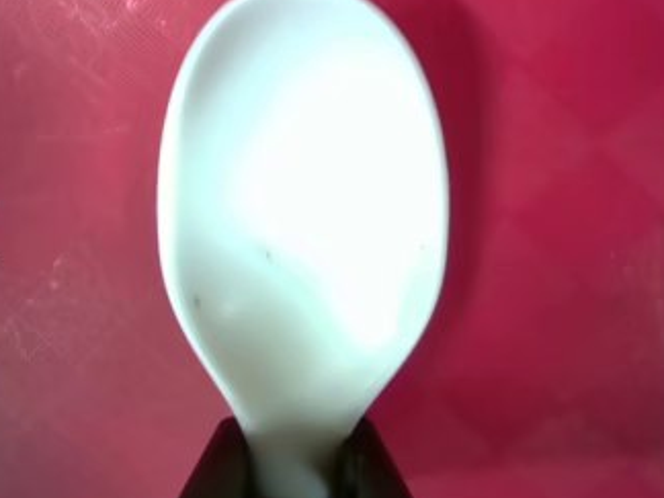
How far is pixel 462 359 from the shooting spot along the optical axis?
90 millimetres

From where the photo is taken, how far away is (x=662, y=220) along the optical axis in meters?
0.078

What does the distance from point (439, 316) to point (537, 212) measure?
19 mm

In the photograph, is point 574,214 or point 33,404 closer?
point 574,214

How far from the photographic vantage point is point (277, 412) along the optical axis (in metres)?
0.087

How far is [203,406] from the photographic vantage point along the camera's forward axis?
0.330ft

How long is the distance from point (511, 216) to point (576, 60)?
19 millimetres

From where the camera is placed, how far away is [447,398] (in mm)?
93

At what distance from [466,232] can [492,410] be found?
0.026 m

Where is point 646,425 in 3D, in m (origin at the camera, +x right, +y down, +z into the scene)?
(0.040, 0.022, 0.089)

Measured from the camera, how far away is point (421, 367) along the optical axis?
3.60 inches

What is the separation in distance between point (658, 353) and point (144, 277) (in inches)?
2.64

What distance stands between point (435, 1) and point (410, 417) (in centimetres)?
5.5

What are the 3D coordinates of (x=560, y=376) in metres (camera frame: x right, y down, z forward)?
(0.029, 0.016, 0.088)

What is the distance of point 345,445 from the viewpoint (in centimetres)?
8.4

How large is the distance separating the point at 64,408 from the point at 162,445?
0.017 meters

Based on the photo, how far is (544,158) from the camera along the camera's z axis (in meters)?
0.077

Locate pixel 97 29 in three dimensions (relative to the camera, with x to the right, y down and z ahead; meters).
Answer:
(-0.029, -0.027, 0.079)

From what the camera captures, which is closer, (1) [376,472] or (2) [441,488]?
(1) [376,472]

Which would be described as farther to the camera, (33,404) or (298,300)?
(33,404)

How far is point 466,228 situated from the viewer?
0.271ft
